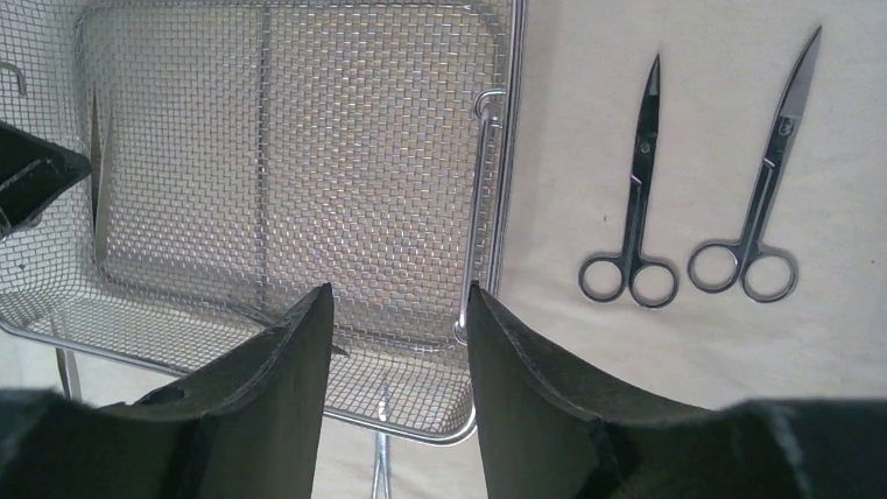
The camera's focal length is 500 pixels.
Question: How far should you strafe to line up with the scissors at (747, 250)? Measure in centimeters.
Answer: 18.4 cm to the right.

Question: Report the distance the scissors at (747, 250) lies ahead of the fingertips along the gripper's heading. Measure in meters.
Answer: About 0.080 m, forward only.

